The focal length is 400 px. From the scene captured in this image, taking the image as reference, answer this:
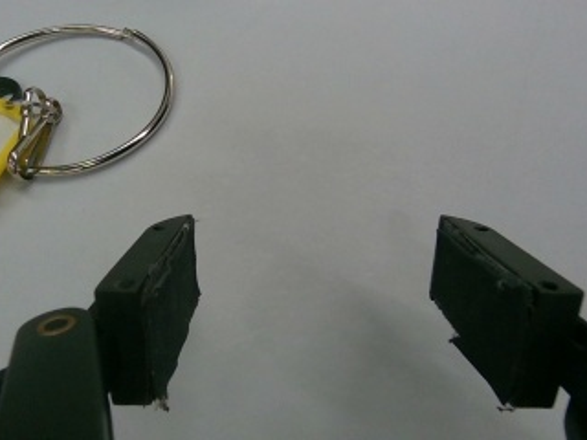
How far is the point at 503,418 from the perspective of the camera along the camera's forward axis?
0.375ft

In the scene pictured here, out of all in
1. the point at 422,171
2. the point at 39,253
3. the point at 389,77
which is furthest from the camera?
the point at 389,77

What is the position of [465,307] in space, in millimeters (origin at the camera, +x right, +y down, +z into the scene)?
(36, 18, 85)

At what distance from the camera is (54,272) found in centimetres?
12.9

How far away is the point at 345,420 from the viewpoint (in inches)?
4.43

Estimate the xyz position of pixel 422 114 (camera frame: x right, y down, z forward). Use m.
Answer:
(0.054, -0.044, 0.168)

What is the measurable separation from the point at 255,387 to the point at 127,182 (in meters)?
0.09

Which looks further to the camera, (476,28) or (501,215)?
(476,28)

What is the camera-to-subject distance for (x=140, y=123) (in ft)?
0.53

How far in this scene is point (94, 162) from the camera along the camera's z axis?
0.15 metres

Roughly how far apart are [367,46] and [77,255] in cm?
15.3

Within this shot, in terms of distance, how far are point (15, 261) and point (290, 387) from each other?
101mm

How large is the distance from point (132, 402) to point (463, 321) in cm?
6.7

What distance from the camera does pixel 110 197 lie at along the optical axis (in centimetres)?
14.4

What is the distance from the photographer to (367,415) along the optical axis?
0.11 metres

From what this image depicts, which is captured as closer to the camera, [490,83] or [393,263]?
[393,263]

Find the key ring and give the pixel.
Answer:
[65, 101]

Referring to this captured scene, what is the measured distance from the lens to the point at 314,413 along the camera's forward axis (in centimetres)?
11.3
